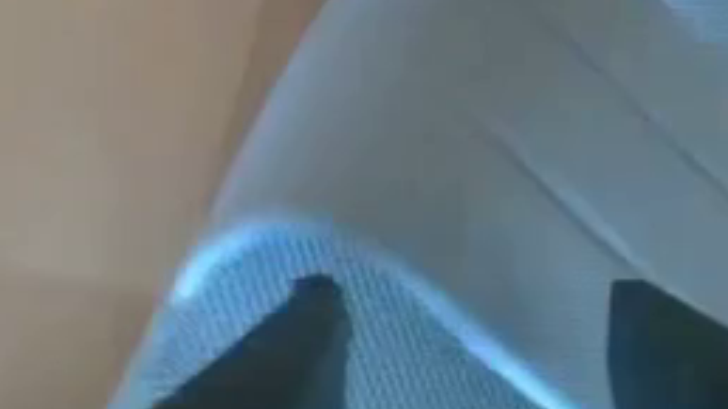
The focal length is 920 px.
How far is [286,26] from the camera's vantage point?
171 millimetres

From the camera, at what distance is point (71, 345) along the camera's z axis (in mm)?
150

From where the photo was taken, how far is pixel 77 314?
0.496ft

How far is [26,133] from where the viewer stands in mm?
151

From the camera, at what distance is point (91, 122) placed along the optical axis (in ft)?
0.510

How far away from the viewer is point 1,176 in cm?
14.9

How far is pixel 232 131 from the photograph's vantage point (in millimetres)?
165
